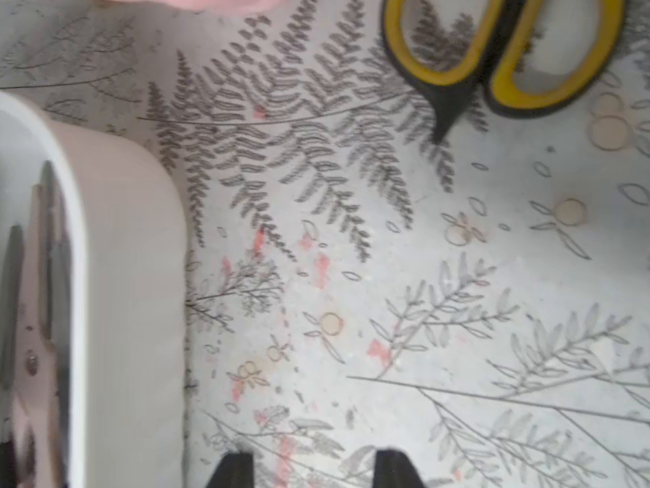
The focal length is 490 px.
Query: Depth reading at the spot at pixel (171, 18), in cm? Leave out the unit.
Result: 20.3
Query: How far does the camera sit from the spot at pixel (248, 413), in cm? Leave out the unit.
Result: 20.5
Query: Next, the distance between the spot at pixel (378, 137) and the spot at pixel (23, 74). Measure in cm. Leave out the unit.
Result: 19.3
